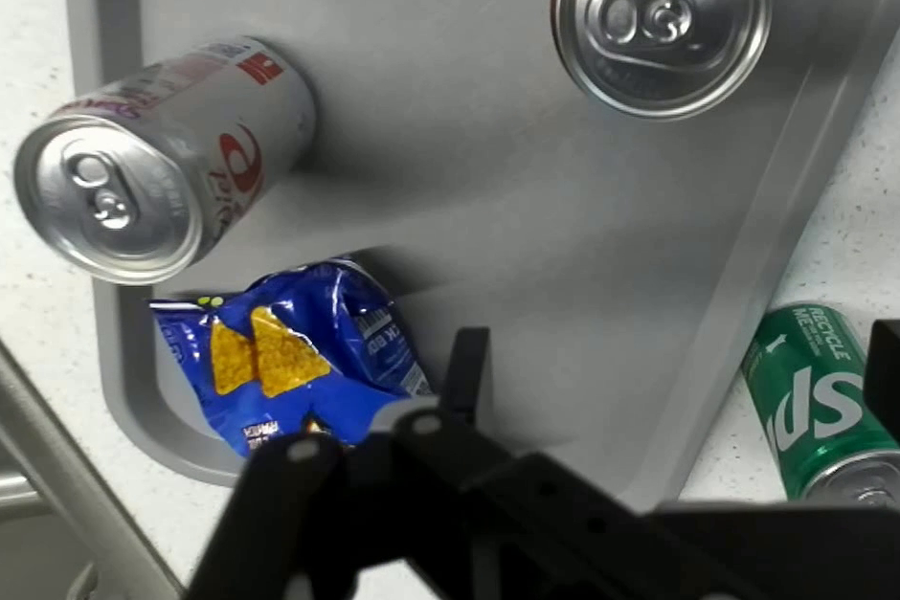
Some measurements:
> Viewed upside down, would the green can at (842, 460) look higher in the photo than the lid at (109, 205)?
Yes.
> Is the lid closer to the image's right edge than to its left edge?
No.
> If the lid were knocked directly away from the green can at (842, 460), would it slide toward the right or left edge of the picture?
Left.
> If the image were rotated 180 degrees, which side of the green can at (842, 460) would the silver can at (152, 159) be on, left or right?
Right.
